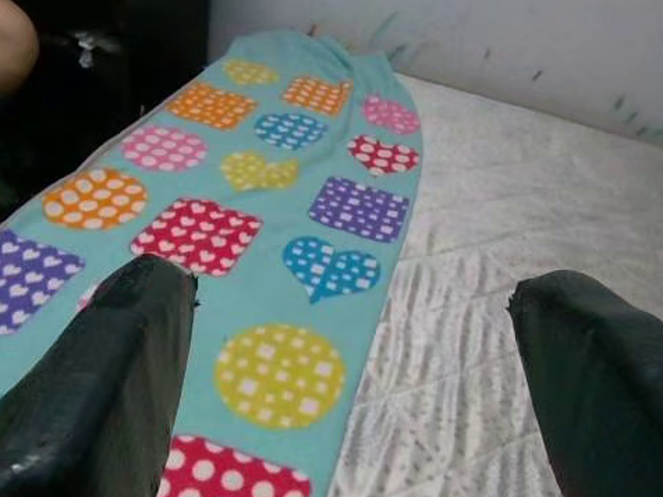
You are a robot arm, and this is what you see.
| less depth (the point at (277, 340) vs the point at (81, 327)) | The point at (81, 327). |
| the point at (301, 71) camera range | 1204 mm. |
| the point at (534, 294)-to-point at (617, 256) depth gap | 799 mm. |
| distance between the point at (277, 340) and the point at (301, 71) | 749 mm. |
| viewer distance to the point at (187, 240) | 733 mm. |
| the point at (318, 177) depth estimate | 912 mm. |
